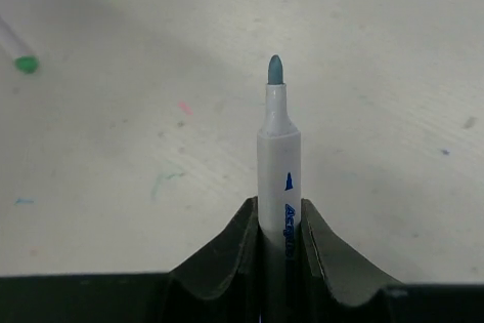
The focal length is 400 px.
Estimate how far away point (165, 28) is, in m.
0.26
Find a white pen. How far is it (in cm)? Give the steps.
Location: (278, 136)
Endpoints: (258, 216), (300, 216)
Size in pixels = 300 - 258 = 42 px
True size ~ 1.3 cm
Distance from the camera = focal length * true size / size in pixels = 400 * 1.3 / 42 = 12.4 cm
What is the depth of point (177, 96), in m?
0.26
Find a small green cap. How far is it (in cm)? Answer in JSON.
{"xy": [26, 64], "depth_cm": 28.0}
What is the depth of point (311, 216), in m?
0.12
